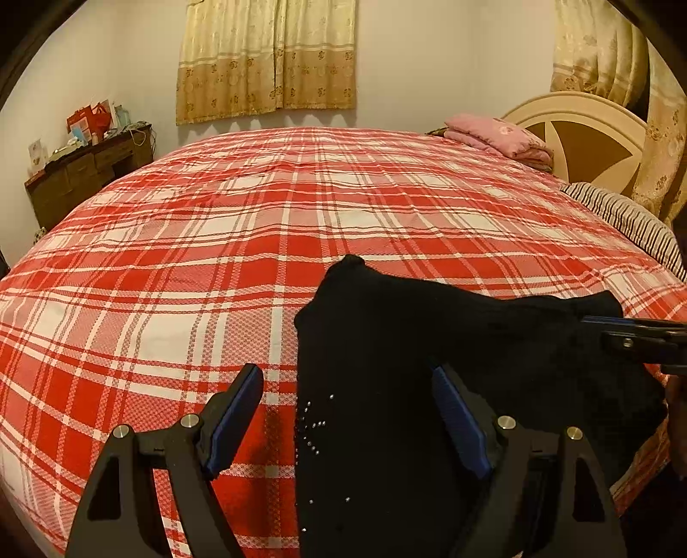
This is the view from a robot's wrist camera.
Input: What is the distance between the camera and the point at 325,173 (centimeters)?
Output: 43.5 centimeters
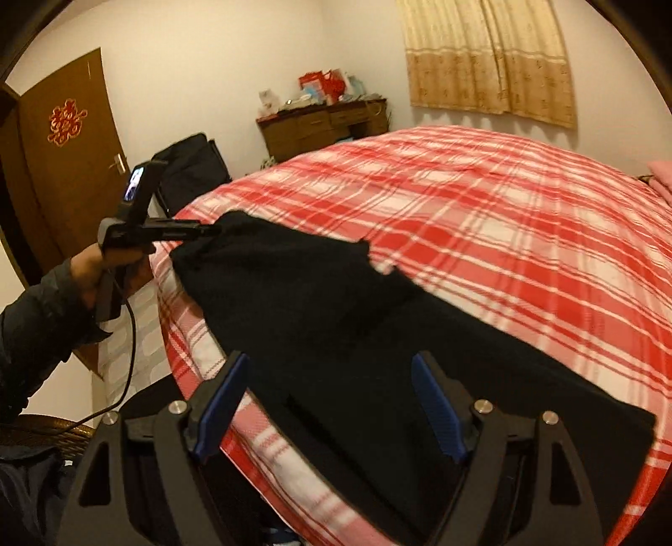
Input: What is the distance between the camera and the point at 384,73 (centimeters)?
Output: 191.8 centimeters
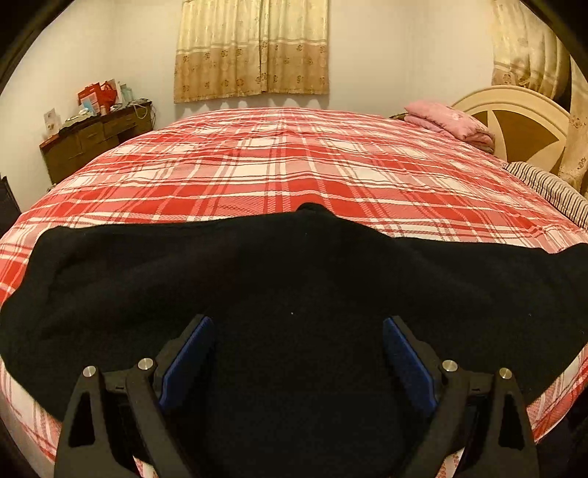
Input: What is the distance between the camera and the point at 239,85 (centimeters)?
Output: 170.3 centimeters
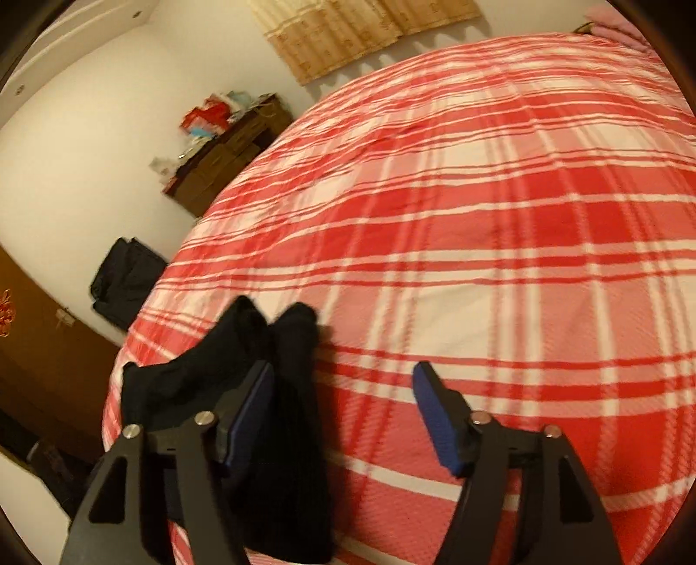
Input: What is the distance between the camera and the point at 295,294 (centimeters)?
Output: 19.8 centimeters
